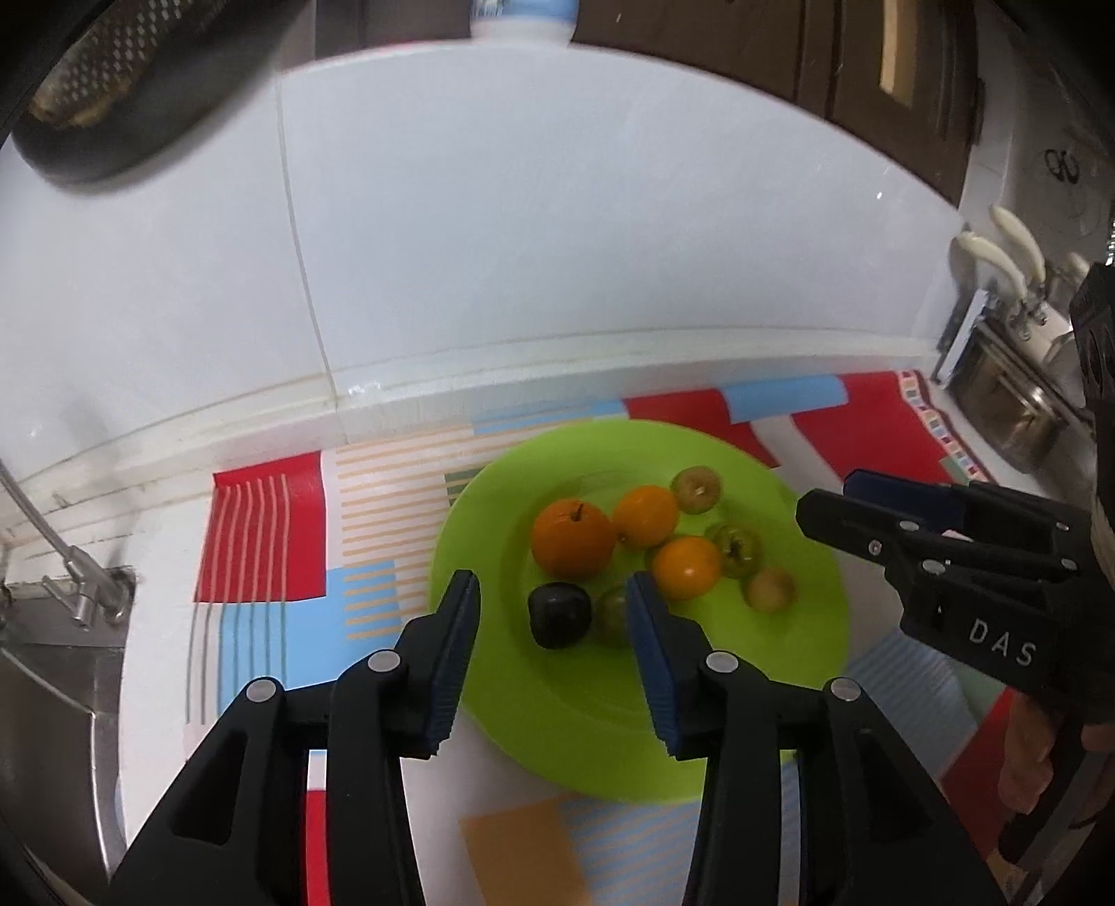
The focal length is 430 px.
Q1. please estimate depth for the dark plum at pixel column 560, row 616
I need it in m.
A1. Its depth is about 0.170 meters.

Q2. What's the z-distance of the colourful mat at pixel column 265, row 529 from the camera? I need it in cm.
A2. It's about 21.3 centimeters away.

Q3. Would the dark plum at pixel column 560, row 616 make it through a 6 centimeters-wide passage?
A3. Yep

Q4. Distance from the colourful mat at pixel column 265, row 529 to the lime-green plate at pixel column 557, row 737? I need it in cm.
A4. About 19.9 centimeters apart.

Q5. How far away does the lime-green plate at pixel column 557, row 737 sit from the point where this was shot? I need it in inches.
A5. Estimated at 5.8 inches.

